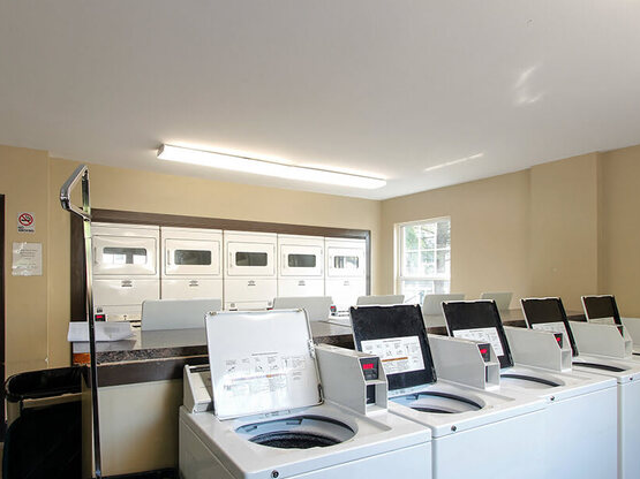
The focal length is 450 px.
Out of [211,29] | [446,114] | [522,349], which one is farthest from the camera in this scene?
[446,114]

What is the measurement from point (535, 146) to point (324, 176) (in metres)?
2.20

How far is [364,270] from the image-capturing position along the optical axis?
6984 mm

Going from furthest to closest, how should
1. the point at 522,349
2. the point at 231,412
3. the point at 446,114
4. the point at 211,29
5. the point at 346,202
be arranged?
the point at 346,202 > the point at 446,114 > the point at 522,349 > the point at 211,29 > the point at 231,412

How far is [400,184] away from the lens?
5851mm

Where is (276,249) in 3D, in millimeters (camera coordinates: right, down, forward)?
(-594, 133, 6099)

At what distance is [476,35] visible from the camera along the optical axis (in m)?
2.17

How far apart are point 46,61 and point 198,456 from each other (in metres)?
2.25

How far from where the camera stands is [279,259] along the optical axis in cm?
612

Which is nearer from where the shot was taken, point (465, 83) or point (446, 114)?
point (465, 83)

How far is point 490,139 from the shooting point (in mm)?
3899

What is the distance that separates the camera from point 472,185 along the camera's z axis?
567 centimetres

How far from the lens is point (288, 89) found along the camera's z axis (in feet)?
9.39

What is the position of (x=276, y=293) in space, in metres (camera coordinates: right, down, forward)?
(-0.59, 0.73, 6.06)

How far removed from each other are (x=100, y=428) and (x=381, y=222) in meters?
5.80

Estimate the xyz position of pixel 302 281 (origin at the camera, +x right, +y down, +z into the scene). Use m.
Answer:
(-0.24, 0.59, 6.31)

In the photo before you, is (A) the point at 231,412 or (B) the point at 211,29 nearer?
(A) the point at 231,412

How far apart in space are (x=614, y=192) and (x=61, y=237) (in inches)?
218

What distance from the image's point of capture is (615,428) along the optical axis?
2.23 metres

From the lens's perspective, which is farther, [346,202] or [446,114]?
[346,202]

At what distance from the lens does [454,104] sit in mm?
3072

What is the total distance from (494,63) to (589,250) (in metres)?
2.60

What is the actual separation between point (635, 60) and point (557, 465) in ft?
7.05
